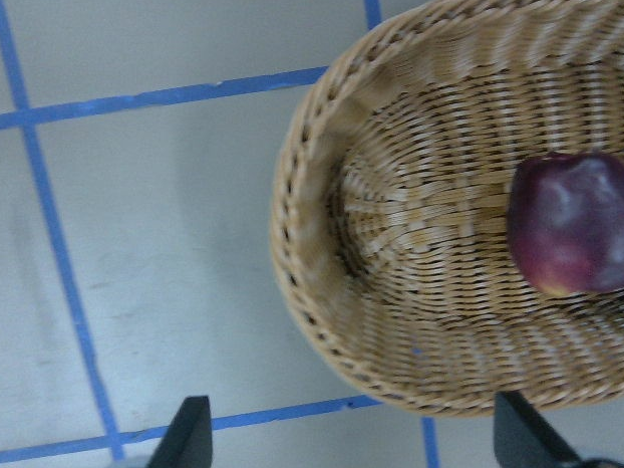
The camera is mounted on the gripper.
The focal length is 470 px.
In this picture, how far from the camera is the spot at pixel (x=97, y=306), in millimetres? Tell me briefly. Approximately 328 millimetres.
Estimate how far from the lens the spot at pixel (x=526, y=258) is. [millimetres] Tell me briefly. 274 millimetres, roughly.
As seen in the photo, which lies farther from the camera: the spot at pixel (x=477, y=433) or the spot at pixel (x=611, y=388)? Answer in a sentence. That would be the spot at pixel (x=477, y=433).
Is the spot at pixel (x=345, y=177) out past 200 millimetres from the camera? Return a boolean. true
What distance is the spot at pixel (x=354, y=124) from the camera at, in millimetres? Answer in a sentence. Its depth is about 289 millimetres.
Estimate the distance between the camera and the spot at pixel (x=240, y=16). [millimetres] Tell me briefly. Roughly 297 millimetres from the viewpoint.
